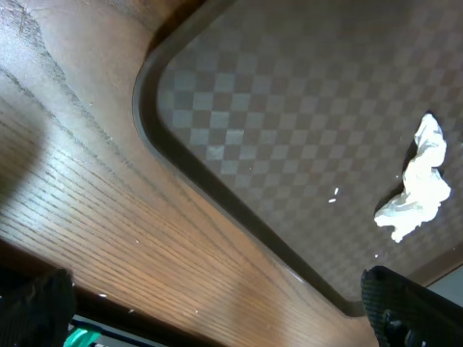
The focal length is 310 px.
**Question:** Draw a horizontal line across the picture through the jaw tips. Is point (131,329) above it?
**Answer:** No.

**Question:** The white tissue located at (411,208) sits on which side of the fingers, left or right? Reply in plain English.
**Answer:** Confirmed: right.

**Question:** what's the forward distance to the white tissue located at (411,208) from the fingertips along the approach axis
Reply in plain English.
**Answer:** That'd be 172 mm.

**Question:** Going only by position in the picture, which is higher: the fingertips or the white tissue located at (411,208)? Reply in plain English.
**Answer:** In the picture, the white tissue located at (411,208) appears higher than the fingertips.

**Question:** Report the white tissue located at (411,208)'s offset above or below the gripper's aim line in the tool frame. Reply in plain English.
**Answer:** Shift 82 mm down.

